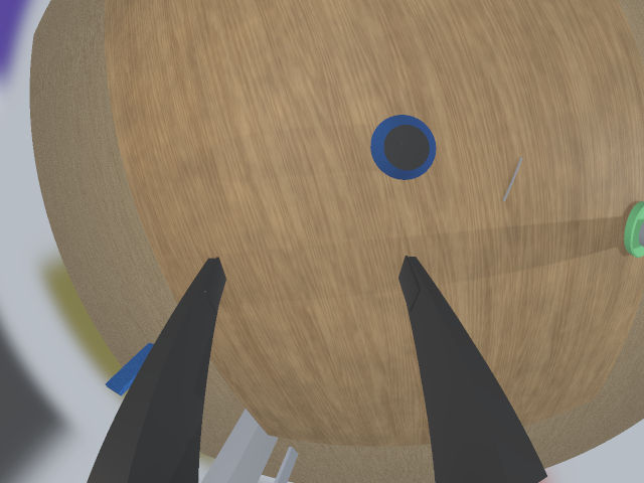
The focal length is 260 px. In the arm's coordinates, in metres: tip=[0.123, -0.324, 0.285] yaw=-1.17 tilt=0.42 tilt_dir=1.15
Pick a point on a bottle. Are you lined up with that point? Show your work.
Bottle: at (403, 147)
Spot straight below the gripper: (362, 190)
Gap right in the image ≈ 0.039 m
Gap up in the image ≈ 0.053 m
Image right, in the arm's axes = (cos(yaw), sin(yaw)) = (cos(-1.17), sin(-1.17)) = (0.390, -0.921)
Image up, in the arm's axes = (-sin(yaw), cos(yaw)) = (0.921, 0.390)
Move = gap right * image right + gap up * image up = 0.039 * (0.390, -0.921) + 0.053 * (0.921, 0.390) = (0.064, -0.015) m
Goal = tip + move = (0.123, -0.324) + (0.064, -0.015) = (0.187, -0.339) m
Length of the move = sqrt(0.064^2 + (-0.015)^2) = 0.066 m
Lined up (within 0.02 m)? 0.066 >= 0.02, so no
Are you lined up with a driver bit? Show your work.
Driver bit: at (512, 179)
Spot straight below the gripper: (362, 190)
Gap right in the image ≈ 0.184 m
Gap up in the image ≈ 0.033 m
Image right, in the arm's axes = (cos(yaw), sin(yaw)) = (cos(-1.17), sin(-1.17)) = (0.390, -0.921)
Image up, in the arm's axes = (-sin(yaw), cos(yaw)) = (0.921, 0.390)
Move = gap right * image right + gap up * image up = 0.184 * (0.390, -0.921) + 0.033 * (0.921, 0.390) = (0.102, -0.157) m
Goal = tip + move = (0.123, -0.324) + (0.102, -0.157) = (0.225, -0.481) m
Length of the move = sqrt(0.102^2 + (-0.157)^2) = 0.187 m
Lined up (within 0.02 m)? 0.187 >= 0.02, so no
